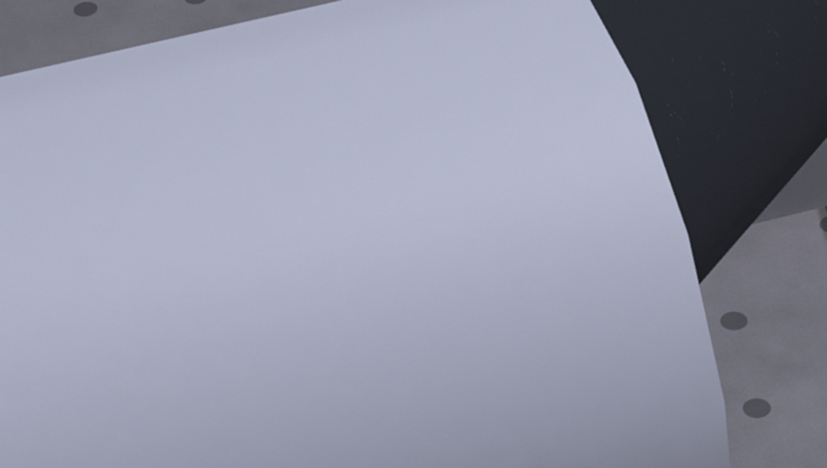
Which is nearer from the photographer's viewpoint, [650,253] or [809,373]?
[650,253]

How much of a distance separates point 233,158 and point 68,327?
3.0 cm

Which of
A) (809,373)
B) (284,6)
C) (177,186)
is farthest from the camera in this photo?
(284,6)

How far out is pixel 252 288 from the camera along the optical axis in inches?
15.72

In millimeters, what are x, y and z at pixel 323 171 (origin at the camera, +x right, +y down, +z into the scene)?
(-11, -8, 406)

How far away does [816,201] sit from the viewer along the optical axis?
775 millimetres

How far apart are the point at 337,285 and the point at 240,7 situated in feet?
3.62

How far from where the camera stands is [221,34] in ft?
1.43

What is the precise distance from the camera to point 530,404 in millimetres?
403

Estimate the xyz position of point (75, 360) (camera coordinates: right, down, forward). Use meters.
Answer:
(-0.039, 0.015, 0.394)

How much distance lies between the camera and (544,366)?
0.40 metres

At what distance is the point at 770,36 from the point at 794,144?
28mm

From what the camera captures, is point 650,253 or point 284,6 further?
point 284,6

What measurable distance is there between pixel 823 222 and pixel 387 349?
984mm

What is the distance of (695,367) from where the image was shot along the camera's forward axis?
407 mm

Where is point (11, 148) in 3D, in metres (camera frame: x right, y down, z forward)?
(-0.049, -0.010, 0.411)

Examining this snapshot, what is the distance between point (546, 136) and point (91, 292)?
0.06 meters

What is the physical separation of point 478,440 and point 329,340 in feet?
0.07

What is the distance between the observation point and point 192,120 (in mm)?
413

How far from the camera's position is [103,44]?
4.864 feet

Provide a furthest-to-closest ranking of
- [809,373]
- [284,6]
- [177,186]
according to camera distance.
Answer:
[284,6]
[809,373]
[177,186]

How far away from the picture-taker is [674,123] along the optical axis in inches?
21.82
